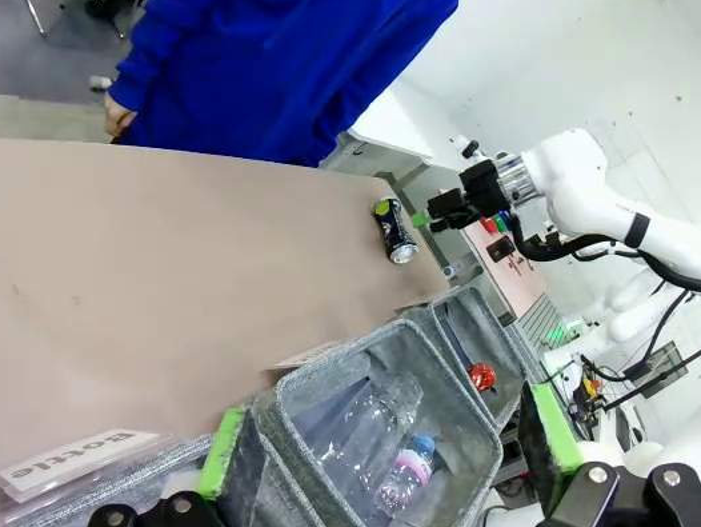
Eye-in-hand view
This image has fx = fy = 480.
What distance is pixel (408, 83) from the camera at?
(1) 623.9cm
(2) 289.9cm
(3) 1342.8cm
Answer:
(2) 289.9cm
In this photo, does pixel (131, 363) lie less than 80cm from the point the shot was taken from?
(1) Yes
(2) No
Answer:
(1) Yes
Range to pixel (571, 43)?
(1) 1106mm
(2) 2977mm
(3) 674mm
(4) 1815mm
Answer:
(2) 2977mm
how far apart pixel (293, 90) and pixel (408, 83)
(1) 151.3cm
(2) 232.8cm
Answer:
(2) 232.8cm
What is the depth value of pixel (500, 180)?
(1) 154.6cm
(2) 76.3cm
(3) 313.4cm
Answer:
(2) 76.3cm
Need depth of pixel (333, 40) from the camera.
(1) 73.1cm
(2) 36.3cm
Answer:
(1) 73.1cm
